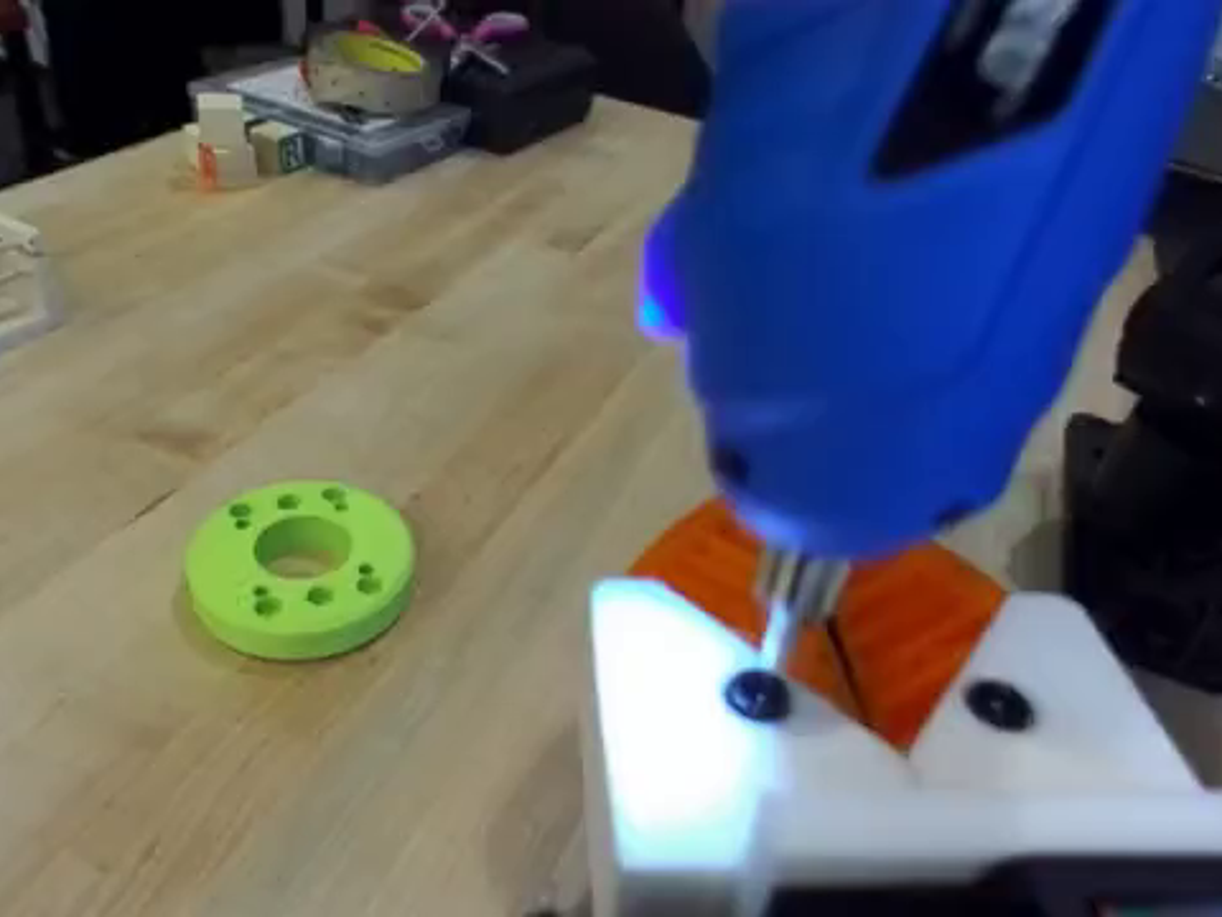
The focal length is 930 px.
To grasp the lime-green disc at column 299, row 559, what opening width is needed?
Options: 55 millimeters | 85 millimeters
85 millimeters
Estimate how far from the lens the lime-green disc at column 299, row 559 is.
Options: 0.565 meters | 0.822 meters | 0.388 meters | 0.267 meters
0.388 meters
